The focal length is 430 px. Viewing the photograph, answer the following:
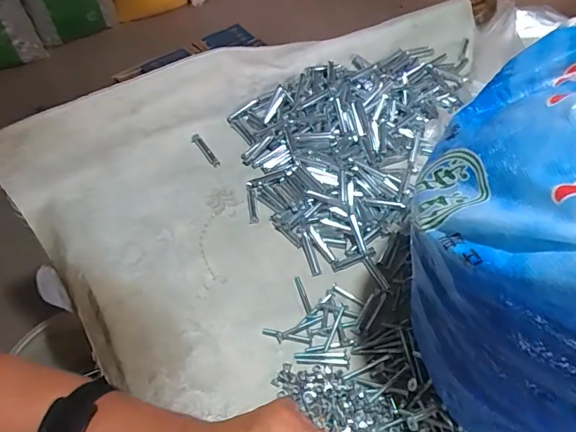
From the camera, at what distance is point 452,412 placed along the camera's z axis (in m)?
0.340

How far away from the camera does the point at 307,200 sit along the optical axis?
54.3cm

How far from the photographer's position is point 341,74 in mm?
661

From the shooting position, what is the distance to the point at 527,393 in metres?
0.272

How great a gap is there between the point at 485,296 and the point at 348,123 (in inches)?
16.19

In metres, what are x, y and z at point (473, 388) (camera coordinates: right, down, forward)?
(0.133, 0.123, 0.308)

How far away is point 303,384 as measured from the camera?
43.6 cm

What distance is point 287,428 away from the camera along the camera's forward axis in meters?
0.314

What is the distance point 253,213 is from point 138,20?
1.678 meters

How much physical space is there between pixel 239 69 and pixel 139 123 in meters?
0.162

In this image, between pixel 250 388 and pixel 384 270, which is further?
pixel 384 270

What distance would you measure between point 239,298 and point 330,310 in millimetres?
104

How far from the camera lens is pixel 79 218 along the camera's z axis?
0.543 meters

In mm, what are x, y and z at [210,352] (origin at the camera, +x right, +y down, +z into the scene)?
(-82, 145, 458)

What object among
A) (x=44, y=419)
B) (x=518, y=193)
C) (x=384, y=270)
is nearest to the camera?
(x=518, y=193)

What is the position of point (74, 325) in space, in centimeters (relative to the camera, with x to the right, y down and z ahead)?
(-39.0, 20.1, 79.7)

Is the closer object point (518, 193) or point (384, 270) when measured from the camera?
point (518, 193)

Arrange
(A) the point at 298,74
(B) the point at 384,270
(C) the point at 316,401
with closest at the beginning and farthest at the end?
(C) the point at 316,401 < (B) the point at 384,270 < (A) the point at 298,74

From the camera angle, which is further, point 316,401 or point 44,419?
point 316,401

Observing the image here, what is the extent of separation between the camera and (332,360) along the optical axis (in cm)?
45.5

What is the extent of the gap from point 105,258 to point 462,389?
16.03 inches

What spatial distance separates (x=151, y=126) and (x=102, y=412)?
0.381m

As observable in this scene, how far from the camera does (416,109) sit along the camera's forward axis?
64.9 cm
